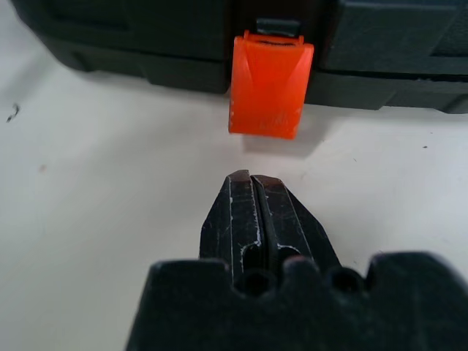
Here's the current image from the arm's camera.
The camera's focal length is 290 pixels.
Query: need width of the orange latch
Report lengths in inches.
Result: About 1 in
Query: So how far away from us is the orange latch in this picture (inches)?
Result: About 4 in
